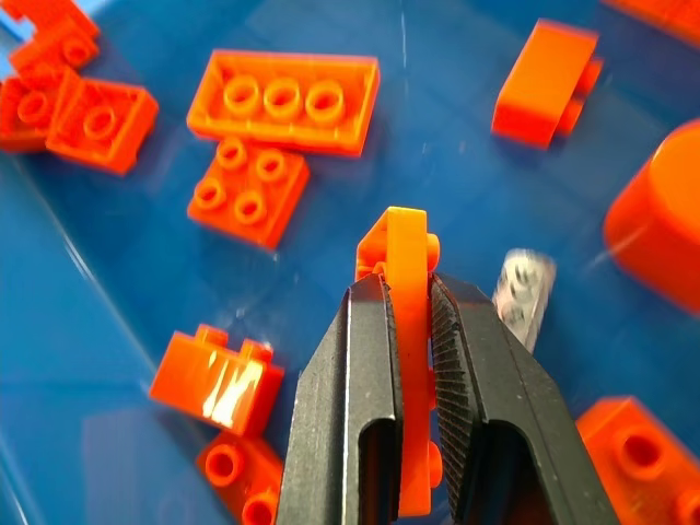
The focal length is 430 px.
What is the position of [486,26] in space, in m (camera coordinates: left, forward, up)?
(-0.052, 0.158, 0.087)

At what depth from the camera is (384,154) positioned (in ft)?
0.49

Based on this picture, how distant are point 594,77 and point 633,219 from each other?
5.5 cm

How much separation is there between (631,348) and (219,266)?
0.13 m

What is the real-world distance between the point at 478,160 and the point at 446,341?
0.278 ft

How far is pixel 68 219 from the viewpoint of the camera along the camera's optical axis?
162mm

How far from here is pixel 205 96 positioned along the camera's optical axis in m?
0.15

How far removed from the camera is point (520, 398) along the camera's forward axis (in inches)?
2.47

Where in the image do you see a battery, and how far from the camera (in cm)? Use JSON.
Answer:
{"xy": [522, 296], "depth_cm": 11.0}

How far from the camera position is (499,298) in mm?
114

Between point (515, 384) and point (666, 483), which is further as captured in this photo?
point (666, 483)

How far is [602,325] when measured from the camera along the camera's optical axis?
121 millimetres

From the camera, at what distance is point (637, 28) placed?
147 millimetres

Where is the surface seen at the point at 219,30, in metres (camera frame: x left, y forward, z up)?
(0.053, 0.180, 0.098)

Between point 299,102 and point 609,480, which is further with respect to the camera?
point 299,102

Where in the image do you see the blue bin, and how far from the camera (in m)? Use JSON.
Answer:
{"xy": [132, 275], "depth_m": 0.150}

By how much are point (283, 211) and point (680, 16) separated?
0.479 ft

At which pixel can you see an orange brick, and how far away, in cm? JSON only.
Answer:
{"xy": [404, 257], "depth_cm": 10.0}

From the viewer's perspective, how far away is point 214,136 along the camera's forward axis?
0.15 metres

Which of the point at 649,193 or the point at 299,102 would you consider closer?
the point at 649,193
